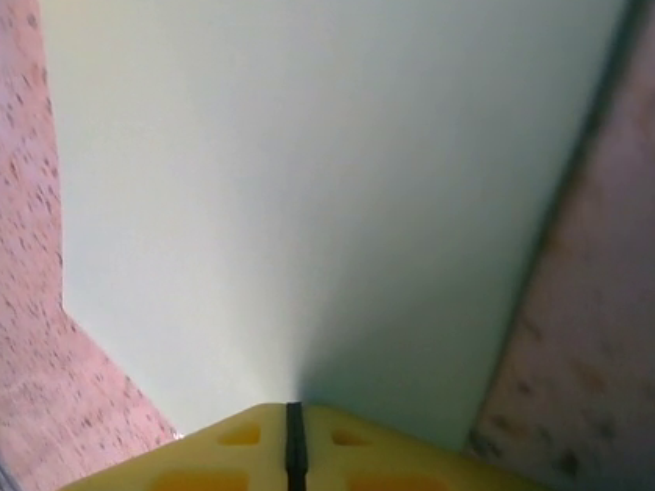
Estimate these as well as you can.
Find the real distance, not the image one, between point (610, 476) and point (522, 185). In meters, please.
=> 0.030
Need depth of point (108, 238) from the camera. In meters, please.
=> 0.120
the depth at point (646, 299), in meters?
=> 0.052
Point (63, 365) vs point (610, 476), which is nearer the lens?
=> point (610, 476)
Q: distance between point (113, 318) and point (14, 189), in meters?
=> 0.045
how far between point (646, 299) and point (63, 365)
In meters, please.
=> 0.162
which is deeper point (522, 185) or point (113, 318)
=> point (113, 318)
